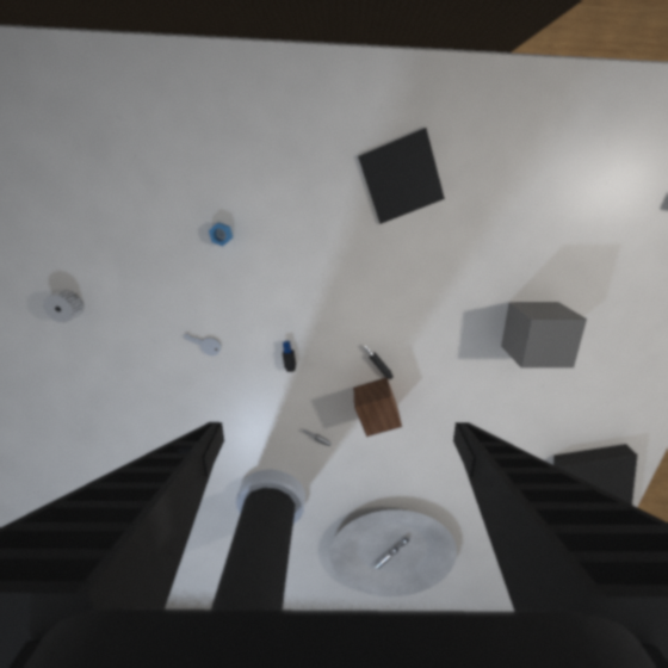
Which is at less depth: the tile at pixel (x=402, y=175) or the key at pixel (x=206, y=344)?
the tile
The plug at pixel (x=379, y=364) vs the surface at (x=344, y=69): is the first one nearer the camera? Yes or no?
no
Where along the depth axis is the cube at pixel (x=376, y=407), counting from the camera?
roughly 15.7in
